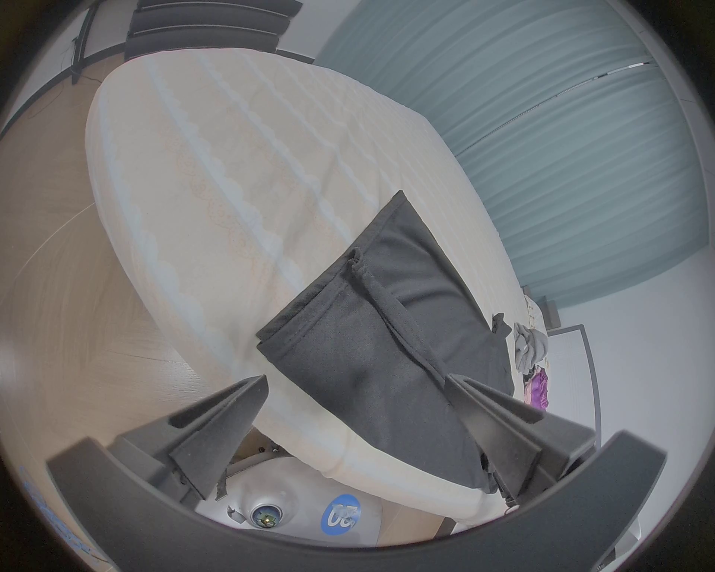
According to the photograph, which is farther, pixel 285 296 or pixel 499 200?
pixel 499 200

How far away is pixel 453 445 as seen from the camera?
201mm

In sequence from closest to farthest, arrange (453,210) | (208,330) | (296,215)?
(208,330), (296,215), (453,210)

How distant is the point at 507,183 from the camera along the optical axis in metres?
1.102

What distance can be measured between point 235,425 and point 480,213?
42.99 inches

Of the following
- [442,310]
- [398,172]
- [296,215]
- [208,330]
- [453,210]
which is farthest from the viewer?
[453,210]

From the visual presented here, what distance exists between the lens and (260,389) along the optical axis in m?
0.086

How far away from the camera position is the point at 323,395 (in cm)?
12.8

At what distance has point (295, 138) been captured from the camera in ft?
0.619

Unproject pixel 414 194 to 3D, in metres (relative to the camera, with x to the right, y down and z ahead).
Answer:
(0.109, -0.174, 0.336)

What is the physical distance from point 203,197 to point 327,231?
11.1 centimetres

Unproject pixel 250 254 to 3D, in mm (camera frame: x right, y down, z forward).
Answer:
(-79, -23, 130)

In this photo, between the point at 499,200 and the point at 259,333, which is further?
the point at 499,200

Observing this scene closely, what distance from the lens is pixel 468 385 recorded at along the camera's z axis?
75mm

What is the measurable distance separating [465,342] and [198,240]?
1.206ft

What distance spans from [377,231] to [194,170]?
19.0cm

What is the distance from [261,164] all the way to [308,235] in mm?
84

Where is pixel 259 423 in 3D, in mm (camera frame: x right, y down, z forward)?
(-72, 102, 114)

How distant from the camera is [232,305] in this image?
4.55 inches

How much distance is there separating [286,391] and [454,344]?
245 mm

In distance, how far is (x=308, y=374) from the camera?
12.7 centimetres

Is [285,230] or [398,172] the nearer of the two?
[285,230]

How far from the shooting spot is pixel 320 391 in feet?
0.420
